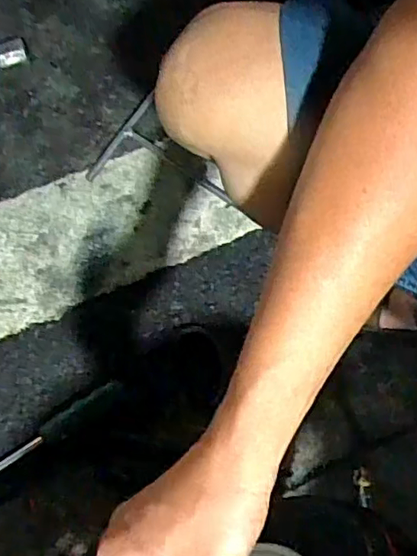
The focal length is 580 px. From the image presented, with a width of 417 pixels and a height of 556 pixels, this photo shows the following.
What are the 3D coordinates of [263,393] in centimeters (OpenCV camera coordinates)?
(2.8, 5.9, 30.2)

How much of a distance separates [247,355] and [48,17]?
2.056 feet

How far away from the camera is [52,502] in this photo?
2.026ft

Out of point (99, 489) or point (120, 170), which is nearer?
point (99, 489)

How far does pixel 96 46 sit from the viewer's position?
0.74m

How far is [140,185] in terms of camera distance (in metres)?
0.69

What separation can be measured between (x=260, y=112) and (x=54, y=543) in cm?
49.3

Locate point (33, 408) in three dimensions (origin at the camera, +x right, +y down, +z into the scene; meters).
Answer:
(-0.187, 0.138, 0.631)

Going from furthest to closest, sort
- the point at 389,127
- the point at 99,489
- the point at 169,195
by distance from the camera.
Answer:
the point at 169,195 → the point at 99,489 → the point at 389,127

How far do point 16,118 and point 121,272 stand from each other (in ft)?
0.79

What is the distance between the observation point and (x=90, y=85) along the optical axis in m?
0.72

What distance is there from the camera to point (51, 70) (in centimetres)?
72.3

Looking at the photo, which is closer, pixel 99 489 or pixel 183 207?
pixel 99 489

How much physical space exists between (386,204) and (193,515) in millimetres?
181

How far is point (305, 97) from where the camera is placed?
1.097ft

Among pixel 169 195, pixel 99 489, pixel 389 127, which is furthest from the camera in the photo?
pixel 169 195

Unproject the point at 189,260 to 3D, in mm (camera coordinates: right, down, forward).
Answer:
(-23, -21, 677)

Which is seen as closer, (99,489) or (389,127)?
(389,127)

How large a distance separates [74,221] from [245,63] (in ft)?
1.29

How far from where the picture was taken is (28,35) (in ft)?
2.42

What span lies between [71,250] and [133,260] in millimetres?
73

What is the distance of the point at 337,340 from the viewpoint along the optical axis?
0.31 metres

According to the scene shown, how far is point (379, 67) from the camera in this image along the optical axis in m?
0.27
